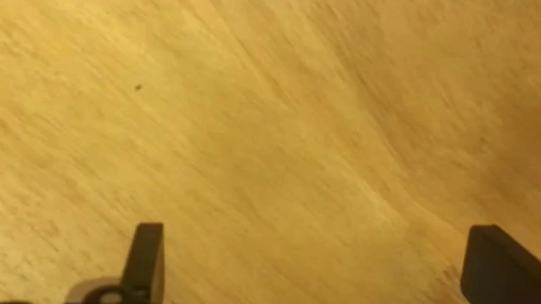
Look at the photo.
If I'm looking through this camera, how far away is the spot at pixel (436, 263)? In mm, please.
190 mm.
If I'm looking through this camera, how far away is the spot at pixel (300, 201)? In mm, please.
185 mm.
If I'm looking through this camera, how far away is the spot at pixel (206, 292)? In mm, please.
192 mm.
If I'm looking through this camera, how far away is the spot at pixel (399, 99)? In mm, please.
179 mm.
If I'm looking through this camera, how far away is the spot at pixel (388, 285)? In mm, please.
192 mm.
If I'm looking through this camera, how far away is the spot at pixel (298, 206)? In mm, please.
186 mm.
